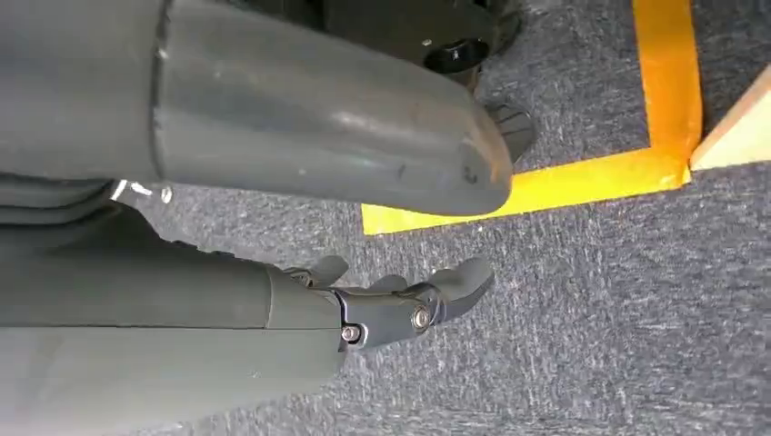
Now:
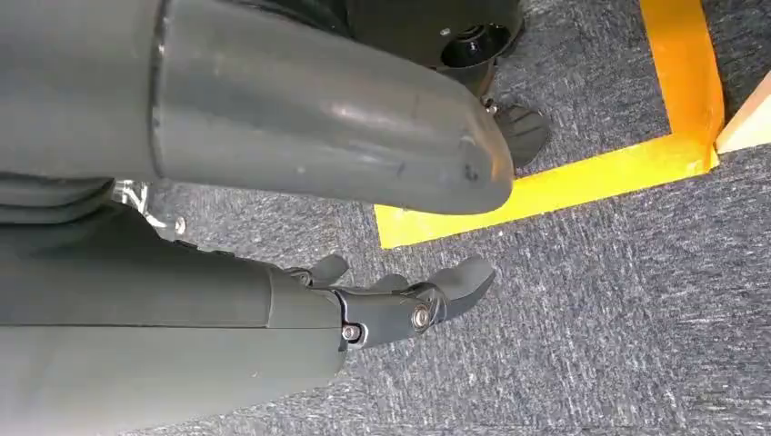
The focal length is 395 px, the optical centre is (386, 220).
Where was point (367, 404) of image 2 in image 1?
[340, 382]
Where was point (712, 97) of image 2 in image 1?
[691, 114]
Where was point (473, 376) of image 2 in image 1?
[442, 363]
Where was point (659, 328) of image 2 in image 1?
[619, 331]
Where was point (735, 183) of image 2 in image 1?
[704, 200]
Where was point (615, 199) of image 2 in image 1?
[591, 205]
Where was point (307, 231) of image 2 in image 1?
[293, 210]
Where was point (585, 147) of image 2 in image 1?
[569, 152]
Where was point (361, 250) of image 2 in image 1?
[344, 233]
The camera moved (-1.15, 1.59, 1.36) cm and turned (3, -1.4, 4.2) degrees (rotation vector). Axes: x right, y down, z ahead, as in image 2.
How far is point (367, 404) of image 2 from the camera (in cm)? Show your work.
In image 1: (340, 382)
Lens distortion: small
Corrected for the turn = (340, 382) rotated by (-3, 1.4, -4.2) degrees = (362, 409)
Disparity in x = 362 - 367 = -5 px, too small to triangulate
Depth ≈ 77.6 cm
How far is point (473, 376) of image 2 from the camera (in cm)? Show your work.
In image 1: (442, 363)
Lens distortion: small
Corrected for the turn = (442, 363) rotated by (-3, 1.4, -4.2) degrees = (464, 383)
Disparity in x = 464 - 473 = -9 px, too small to triangulate
Depth ≈ 66.9 cm
